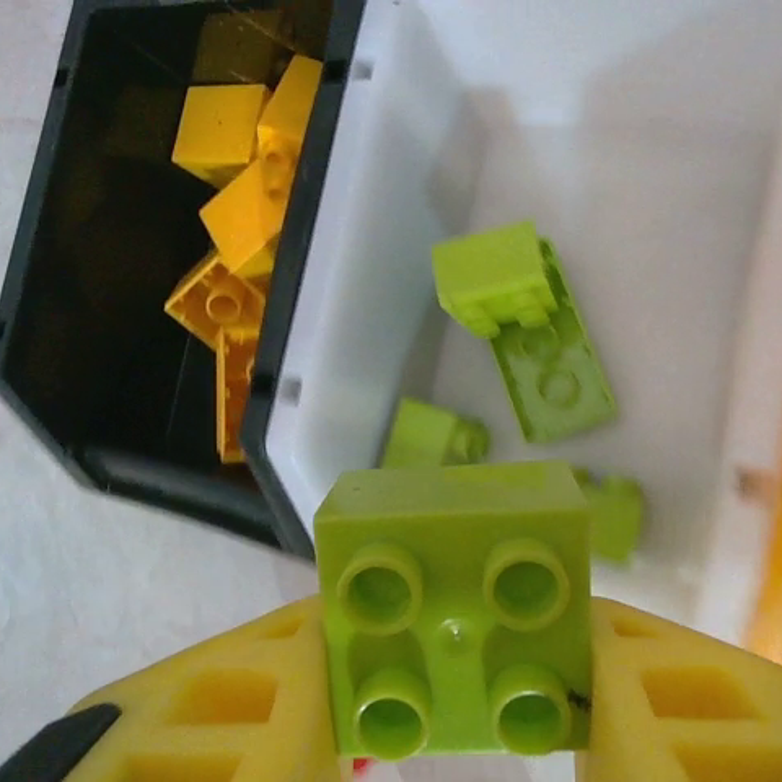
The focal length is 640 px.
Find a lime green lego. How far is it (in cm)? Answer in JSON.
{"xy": [452, 569], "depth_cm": 7.5}
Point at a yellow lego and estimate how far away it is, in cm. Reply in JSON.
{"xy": [217, 134], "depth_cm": 24.9}
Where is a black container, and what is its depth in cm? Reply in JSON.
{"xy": [90, 362], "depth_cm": 24.1}
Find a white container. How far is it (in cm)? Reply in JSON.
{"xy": [662, 131], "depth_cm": 21.3}
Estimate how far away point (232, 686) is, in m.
0.07
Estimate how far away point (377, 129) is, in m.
0.17
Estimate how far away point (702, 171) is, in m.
0.21
